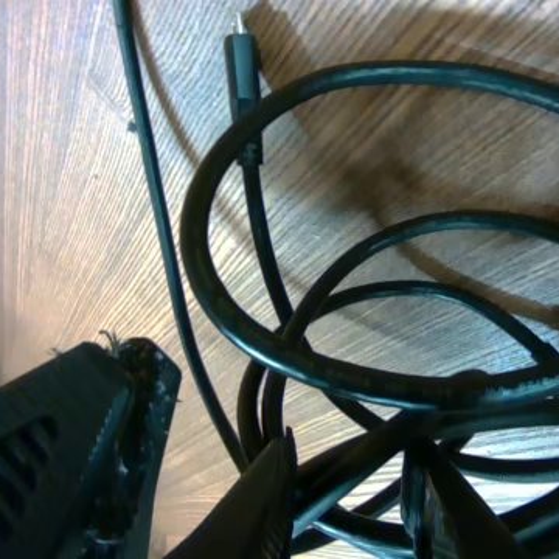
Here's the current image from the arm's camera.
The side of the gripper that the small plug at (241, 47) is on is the left.
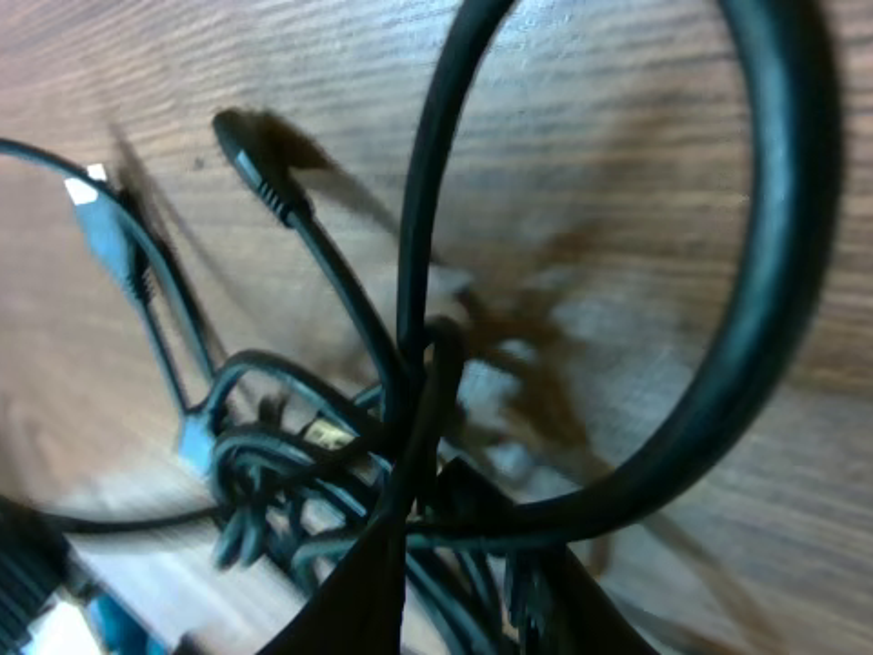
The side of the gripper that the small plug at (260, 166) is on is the left.
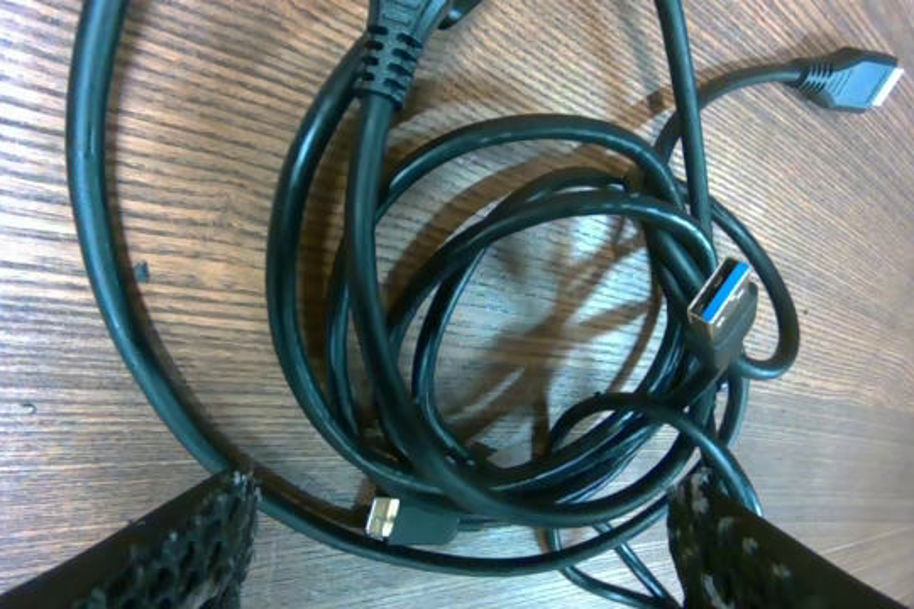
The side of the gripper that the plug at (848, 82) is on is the right.
